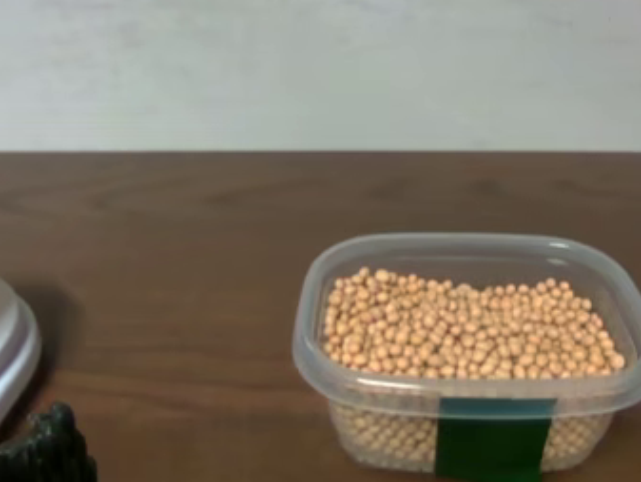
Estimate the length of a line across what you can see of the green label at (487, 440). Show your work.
Physical size ~ 4.5 cm
Edges: (437, 436), (543, 445)
Apparent size = sqrt((543 - 437)**2 + (445 - 436)**2) = 106 px
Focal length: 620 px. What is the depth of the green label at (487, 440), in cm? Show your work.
Depth = focal length * physical size / apparent size = 620 * 4.5 / 106 = 26.3 cm
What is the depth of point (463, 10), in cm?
54.6
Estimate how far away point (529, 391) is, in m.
0.242
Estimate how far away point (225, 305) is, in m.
0.402
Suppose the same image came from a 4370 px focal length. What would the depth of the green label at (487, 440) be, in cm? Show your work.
Depth = focal length * physical size / apparent size = 4370 * 4.5 / 106 = 185.5 cm
